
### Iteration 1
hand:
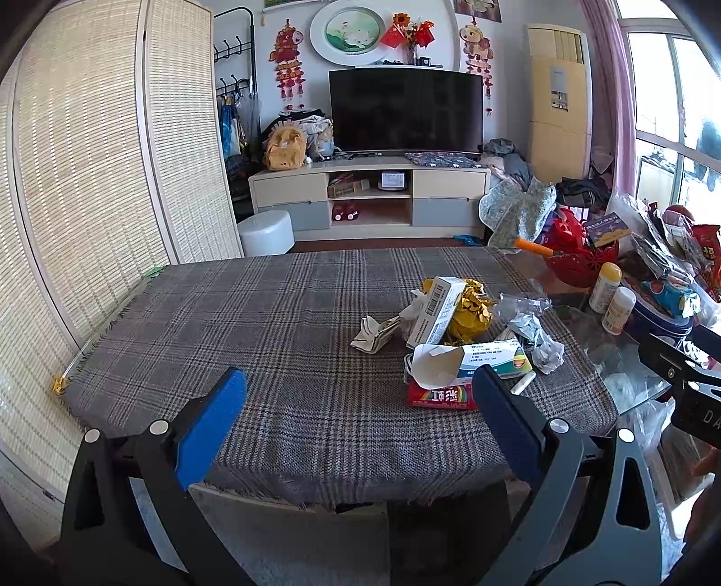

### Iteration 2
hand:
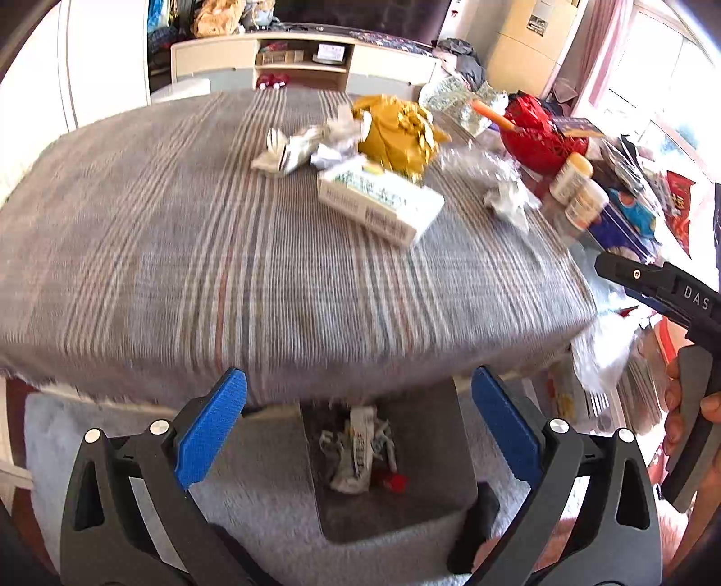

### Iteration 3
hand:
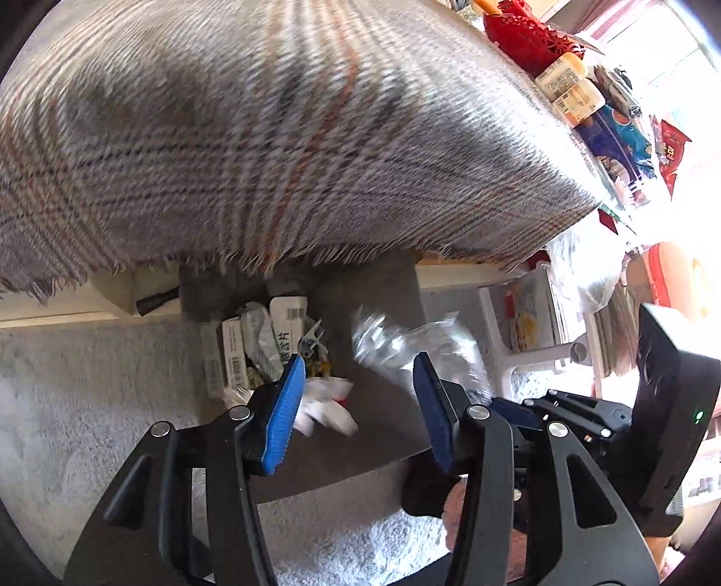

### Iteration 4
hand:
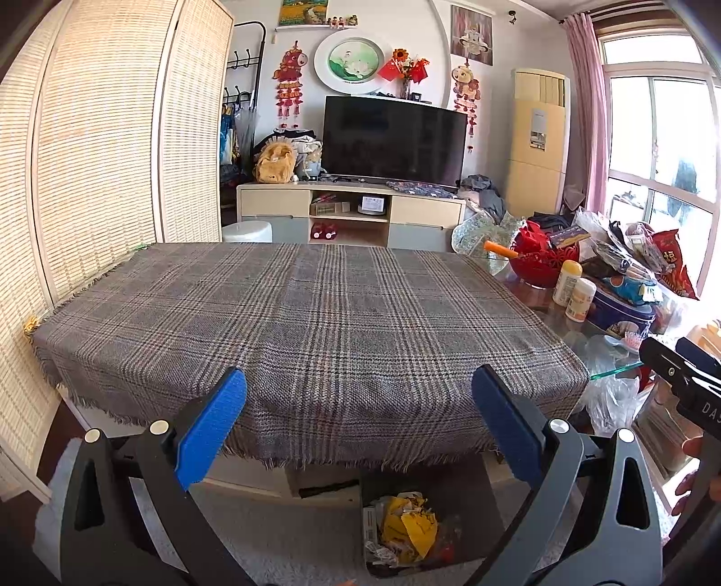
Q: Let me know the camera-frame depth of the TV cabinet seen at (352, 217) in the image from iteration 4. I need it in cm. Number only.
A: 173.3
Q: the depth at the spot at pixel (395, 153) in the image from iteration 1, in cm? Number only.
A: 180.0
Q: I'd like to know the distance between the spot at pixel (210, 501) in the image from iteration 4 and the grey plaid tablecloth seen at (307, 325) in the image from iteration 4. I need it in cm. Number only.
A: 46.4
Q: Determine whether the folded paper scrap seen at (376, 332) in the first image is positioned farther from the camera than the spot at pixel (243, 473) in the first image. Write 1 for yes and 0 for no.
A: 1
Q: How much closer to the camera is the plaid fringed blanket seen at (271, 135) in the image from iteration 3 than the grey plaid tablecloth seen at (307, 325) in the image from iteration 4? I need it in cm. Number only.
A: 31.2
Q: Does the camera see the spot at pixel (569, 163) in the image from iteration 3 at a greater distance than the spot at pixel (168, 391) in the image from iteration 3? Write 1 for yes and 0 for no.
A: 0
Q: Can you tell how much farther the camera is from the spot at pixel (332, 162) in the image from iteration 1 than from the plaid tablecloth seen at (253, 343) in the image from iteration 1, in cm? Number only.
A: 123.6
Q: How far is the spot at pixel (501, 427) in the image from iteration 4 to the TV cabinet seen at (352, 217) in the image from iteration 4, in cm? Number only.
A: 173.6
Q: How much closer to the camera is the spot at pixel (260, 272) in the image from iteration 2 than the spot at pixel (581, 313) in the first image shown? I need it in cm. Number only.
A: 27.3
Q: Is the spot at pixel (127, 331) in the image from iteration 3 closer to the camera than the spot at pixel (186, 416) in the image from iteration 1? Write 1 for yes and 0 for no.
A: 0
